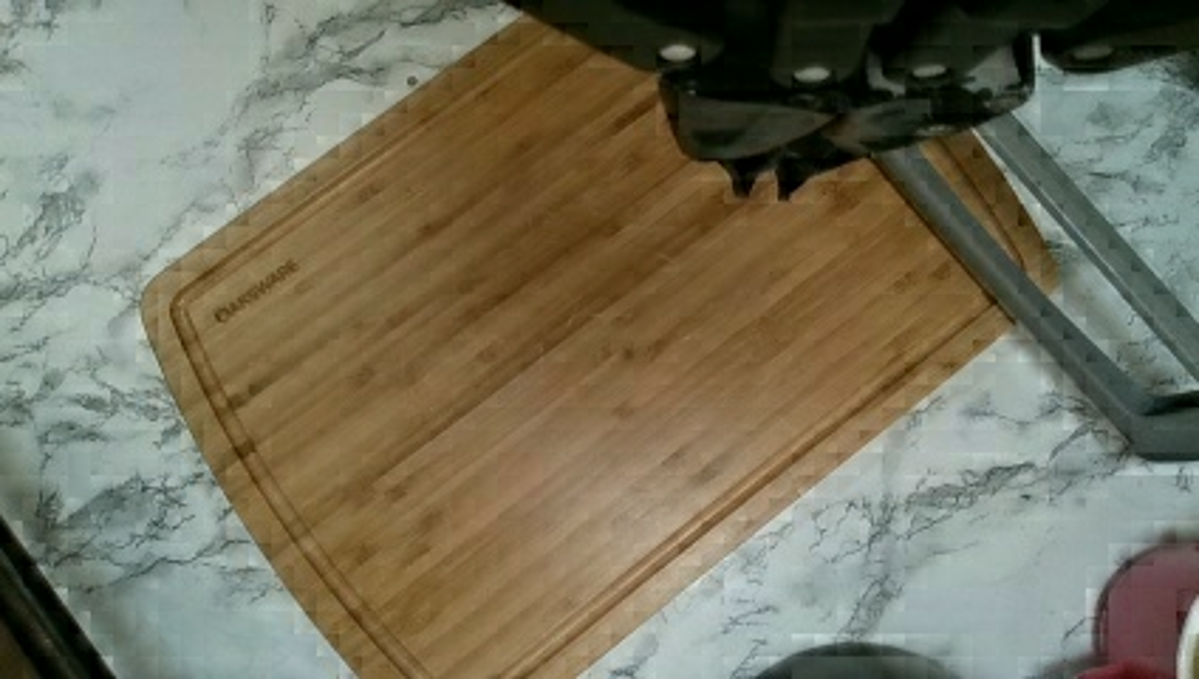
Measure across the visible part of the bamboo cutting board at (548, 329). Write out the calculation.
Actual size ≈ 29.9 cm
Edge pixels: (266, 556), (723, 190)
Apparent size = √((723 - 266)² + (556 - 190)²) = 585 px
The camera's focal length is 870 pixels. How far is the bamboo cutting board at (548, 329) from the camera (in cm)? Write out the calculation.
Distance = focal length × actual size / apparent size = 870 × 29.9 / 585 = 44.5 cm
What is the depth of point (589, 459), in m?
0.444
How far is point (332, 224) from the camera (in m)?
0.464
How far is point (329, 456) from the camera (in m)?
0.444
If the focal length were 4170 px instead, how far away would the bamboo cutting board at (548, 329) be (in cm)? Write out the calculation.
Distance = focal length × actual size / apparent size = 4170 × 29.9 / 585 = 213.1 cm
